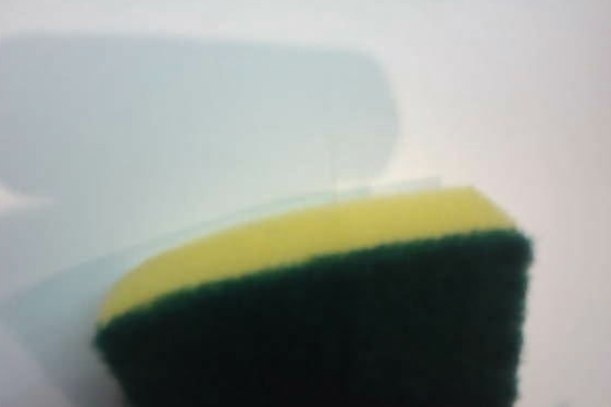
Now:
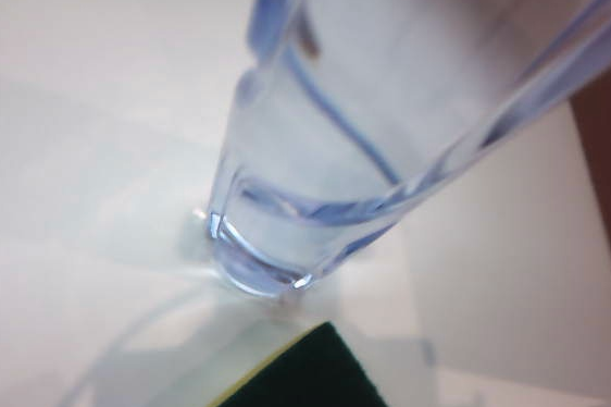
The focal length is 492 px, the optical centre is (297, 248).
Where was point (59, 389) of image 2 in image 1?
out of view
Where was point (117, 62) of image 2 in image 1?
out of view
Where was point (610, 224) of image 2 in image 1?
out of view
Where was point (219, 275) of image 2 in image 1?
out of view
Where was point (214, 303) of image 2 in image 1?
out of view
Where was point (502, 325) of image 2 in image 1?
out of view
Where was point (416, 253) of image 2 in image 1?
out of view
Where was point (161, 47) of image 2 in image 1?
out of view
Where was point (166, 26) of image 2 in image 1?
out of view
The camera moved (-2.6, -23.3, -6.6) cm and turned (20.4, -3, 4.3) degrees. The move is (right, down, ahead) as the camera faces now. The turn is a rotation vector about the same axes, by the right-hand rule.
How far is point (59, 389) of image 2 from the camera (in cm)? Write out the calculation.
Match in image 1: out of view, so can't triangulate
Depth by eye ≈ 18.8 cm
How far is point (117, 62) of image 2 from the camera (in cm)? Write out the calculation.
Match in image 1: out of view, so can't triangulate
Depth by eye ≈ 22.5 cm
